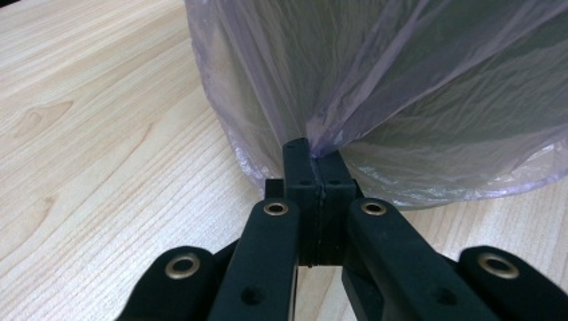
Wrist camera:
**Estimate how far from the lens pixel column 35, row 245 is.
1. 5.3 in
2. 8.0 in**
1

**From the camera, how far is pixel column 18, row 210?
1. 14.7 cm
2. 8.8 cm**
1

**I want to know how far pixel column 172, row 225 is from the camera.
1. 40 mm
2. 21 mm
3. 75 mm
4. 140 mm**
4

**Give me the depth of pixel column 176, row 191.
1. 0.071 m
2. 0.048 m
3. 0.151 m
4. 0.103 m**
3

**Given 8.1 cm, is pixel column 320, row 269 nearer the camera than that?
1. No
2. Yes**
1

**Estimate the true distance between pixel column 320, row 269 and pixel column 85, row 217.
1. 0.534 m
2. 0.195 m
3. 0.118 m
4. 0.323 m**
3

